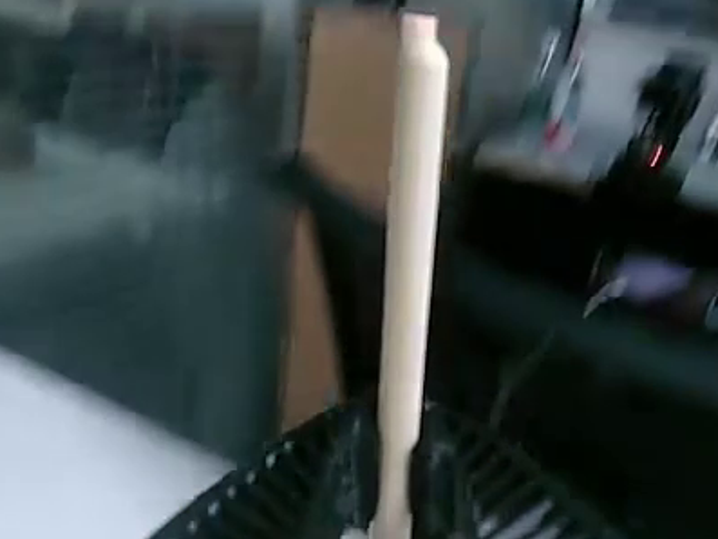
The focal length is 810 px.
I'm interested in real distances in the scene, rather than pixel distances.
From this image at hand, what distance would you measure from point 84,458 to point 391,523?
1.531 feet

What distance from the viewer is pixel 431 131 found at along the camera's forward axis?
115 millimetres

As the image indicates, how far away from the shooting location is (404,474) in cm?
13.1

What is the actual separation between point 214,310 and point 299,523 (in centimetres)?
100.0

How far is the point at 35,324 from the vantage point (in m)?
0.902

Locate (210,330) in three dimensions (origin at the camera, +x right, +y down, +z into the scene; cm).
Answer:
(-19.1, 7.9, 108.2)

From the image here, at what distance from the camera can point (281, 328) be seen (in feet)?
3.856

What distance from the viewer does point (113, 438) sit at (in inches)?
22.64

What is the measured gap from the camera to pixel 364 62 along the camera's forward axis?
106.5 cm

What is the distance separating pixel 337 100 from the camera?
1051mm

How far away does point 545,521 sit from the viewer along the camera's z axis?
0.323 ft

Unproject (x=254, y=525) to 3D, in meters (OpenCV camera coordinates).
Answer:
(-0.013, 0.031, 0.099)

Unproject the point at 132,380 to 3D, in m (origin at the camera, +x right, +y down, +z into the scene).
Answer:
(-0.266, 0.132, 0.998)

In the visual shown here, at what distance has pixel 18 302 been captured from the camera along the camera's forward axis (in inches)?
35.02
